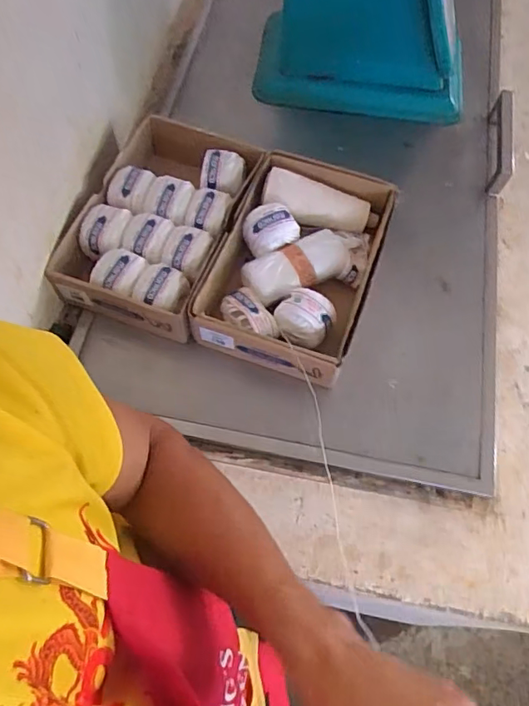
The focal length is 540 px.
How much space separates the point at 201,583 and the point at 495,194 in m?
0.72

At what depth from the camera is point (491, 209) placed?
82.6 centimetres

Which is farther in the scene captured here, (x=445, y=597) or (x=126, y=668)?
(x=445, y=597)

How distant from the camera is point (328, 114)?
2.898 feet

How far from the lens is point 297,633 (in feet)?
1.14

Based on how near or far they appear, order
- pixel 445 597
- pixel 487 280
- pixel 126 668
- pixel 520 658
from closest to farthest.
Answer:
pixel 126 668 → pixel 445 597 → pixel 487 280 → pixel 520 658

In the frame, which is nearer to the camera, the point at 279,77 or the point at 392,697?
the point at 392,697

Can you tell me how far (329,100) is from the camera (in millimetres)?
872

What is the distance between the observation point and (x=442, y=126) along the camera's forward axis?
886 millimetres

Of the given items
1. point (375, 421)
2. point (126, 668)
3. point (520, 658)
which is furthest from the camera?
point (520, 658)

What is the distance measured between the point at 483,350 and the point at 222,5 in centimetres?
79.9

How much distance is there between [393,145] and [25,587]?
2.736 feet

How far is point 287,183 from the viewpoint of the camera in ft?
2.48

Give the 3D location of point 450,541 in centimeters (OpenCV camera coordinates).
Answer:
(21.9, 22.2, 63.5)

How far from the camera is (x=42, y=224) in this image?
2.042 ft

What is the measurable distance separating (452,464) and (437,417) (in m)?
0.06

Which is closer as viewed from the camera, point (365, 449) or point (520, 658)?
point (365, 449)

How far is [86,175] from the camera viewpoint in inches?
29.60

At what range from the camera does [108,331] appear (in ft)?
2.41

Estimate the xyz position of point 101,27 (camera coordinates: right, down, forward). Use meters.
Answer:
(-0.211, -0.420, 0.695)

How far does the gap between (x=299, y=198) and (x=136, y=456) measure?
473mm

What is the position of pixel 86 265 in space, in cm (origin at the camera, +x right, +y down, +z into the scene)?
(-23.8, -11.8, 72.3)

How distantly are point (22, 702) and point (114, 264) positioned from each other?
544mm
